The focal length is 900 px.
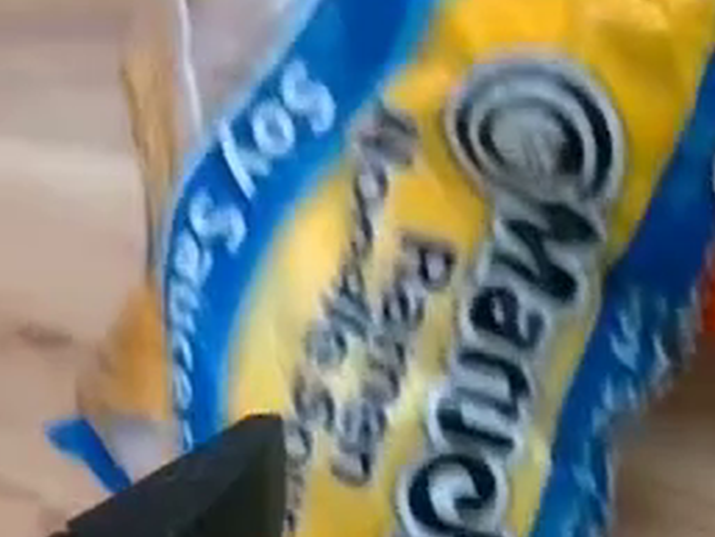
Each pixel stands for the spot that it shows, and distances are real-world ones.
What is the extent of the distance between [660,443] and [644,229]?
2.22 inches

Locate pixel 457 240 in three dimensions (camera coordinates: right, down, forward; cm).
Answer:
(1.4, -0.4, 12.1)

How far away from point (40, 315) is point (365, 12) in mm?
143

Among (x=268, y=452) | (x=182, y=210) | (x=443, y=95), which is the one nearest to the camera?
(x=268, y=452)

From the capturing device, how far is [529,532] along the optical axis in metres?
0.125

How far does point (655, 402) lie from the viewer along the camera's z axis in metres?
0.153

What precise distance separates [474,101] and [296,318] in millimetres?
42

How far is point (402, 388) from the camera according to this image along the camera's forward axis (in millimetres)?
127

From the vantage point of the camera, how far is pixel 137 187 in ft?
0.685

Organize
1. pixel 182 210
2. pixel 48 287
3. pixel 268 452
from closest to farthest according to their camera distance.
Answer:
pixel 268 452
pixel 182 210
pixel 48 287

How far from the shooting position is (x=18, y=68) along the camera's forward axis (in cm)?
22.3

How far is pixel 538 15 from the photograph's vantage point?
0.110 metres

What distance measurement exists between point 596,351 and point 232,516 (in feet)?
0.186

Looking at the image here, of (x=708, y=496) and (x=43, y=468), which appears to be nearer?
(x=708, y=496)

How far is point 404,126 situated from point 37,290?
14.1 centimetres

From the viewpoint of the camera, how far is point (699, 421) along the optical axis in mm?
149

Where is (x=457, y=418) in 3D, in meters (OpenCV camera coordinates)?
(0.014, 0.021, 0.125)

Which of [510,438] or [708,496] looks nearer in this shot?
[510,438]

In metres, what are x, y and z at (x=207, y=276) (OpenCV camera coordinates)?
(-0.022, 0.001, 0.141)

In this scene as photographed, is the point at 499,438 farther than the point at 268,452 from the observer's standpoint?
Yes

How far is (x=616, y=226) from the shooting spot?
113 millimetres

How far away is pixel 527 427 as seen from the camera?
0.122 m
